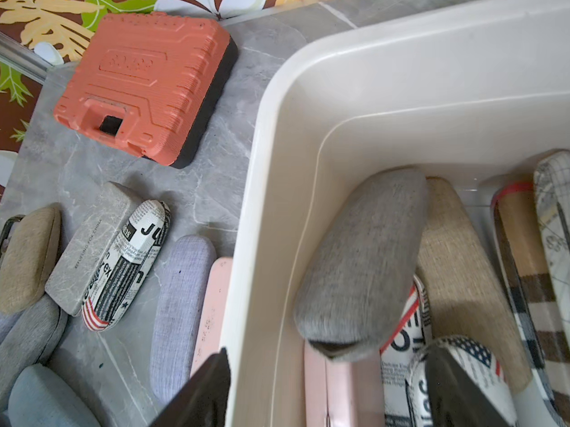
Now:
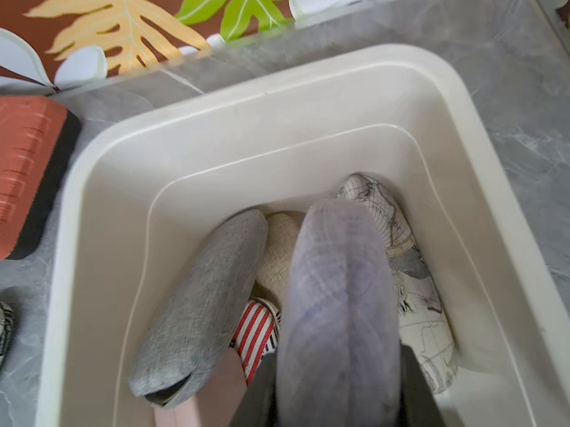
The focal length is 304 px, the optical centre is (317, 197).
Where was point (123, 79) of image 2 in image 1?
[279, 11]
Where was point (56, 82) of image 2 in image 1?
[220, 10]
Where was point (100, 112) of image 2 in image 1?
[256, 42]
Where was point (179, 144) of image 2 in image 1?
[379, 74]
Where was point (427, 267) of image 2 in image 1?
out of view
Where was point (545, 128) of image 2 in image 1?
out of view
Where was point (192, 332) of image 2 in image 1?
[370, 292]
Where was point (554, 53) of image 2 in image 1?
out of view
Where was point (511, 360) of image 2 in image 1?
out of view
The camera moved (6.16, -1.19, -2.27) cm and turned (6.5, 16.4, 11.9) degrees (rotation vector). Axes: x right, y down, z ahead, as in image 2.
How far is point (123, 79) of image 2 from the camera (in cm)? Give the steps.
Match in image 1: (279, 11)
Lens distortion: small, but non-square pixels can throw off triangulation
Depth ≈ 45.0 cm
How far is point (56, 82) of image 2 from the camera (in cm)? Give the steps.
Match in image 1: (220, 10)
Lens distortion: small, but non-square pixels can throw off triangulation
Depth ≈ 46.9 cm
